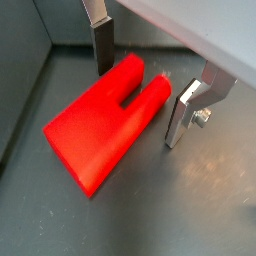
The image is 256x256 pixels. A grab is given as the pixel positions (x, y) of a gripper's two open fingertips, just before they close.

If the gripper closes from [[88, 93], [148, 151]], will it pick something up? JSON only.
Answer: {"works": true}

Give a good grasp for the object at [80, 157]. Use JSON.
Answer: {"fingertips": [[57, 113], [126, 195]]}

